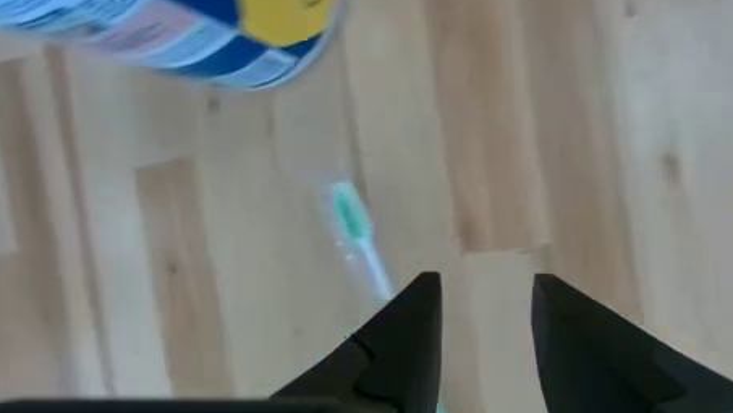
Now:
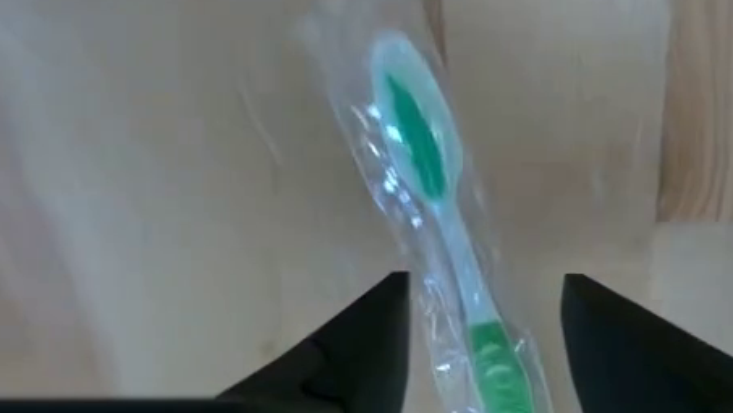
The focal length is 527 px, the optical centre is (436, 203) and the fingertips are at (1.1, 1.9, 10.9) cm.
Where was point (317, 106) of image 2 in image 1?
[311, 208]
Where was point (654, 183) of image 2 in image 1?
[457, 232]
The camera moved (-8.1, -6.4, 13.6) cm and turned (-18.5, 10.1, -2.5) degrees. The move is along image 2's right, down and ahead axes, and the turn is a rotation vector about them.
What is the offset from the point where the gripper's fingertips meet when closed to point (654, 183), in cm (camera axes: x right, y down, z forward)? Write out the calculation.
Same point in image 1: (457, 232)
Lens distortion: small
With the camera's turn undone = (457, 232) rotated by (18.5, -10.1, 2.5) degrees = (364, 56)
Disparity in x = 364 - 654 = -290 px
Pixels from centre = 364 - 436 = -72 px
Depth = (focal length * move right - pixels from centre * move ahead) / disparity = (527 * (-8.1) - (-72) * 13.6) / (-290) = (-4268.7 - (-979.2)) / (-290) = -3289.5 / (-290) = 11.3 cm
Right of the camera = (x - centre x) * depth / focal length = (654 - 436) * 11.3 / 527 = 4.7 cm
Down from the camera = (y - centre y) * depth / focal length = (183 - 203) * 11.3 / 527 = -0.4 cm
From the fingertips = (right, down, depth) - fingertips = (4.7, -0.4, 11.3) - (1.1, 1.9, 10.9) = (3.6, -2.3, 0.4) cm
If I closed now, would that point be between the fingertips? no
